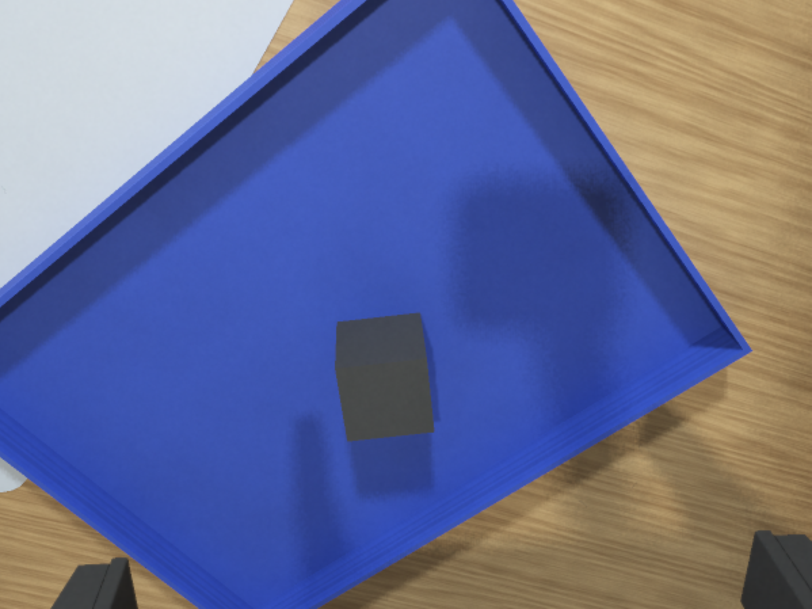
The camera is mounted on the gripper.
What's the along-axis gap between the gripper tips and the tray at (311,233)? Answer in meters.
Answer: ~0.180 m
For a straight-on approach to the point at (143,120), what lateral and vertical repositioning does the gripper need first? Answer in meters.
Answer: Left: 0.085 m, up: 0.030 m
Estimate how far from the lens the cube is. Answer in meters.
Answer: ~0.286 m
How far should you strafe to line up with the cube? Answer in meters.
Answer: Left: 0.004 m
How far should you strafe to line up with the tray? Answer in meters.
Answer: Left: 0.029 m
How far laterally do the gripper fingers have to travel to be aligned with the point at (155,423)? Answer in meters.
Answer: Left: 0.095 m
